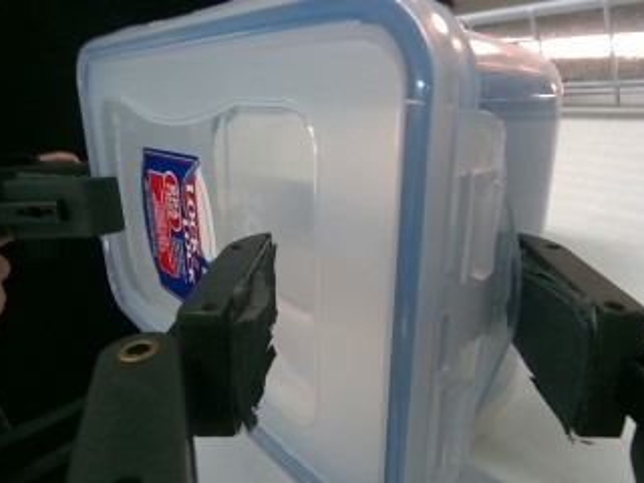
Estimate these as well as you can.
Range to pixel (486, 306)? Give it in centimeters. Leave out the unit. 8.6
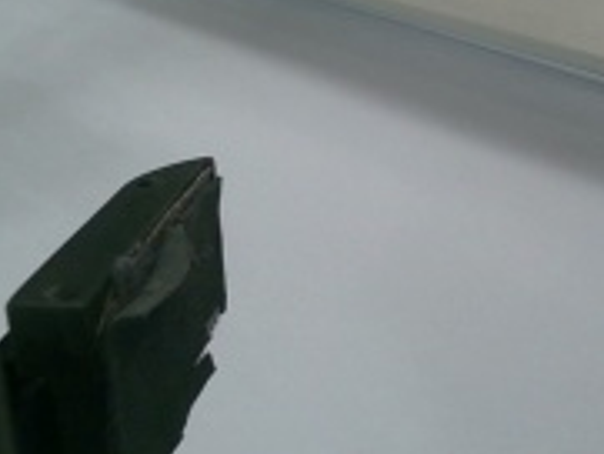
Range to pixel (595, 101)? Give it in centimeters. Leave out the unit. 27.1
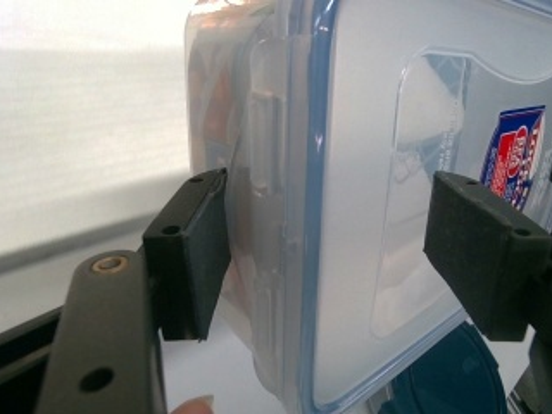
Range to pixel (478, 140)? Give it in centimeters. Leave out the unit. 15.1
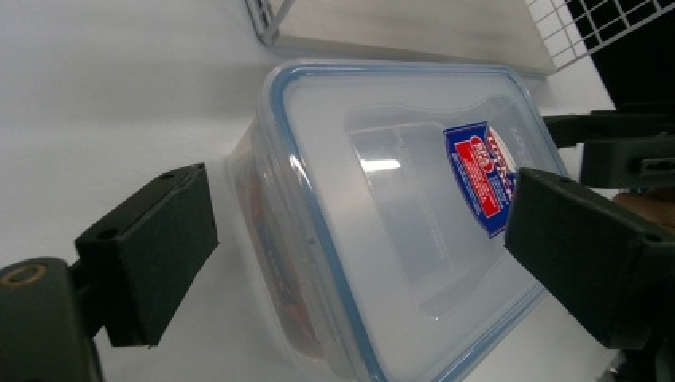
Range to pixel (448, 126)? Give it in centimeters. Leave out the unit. 15.8
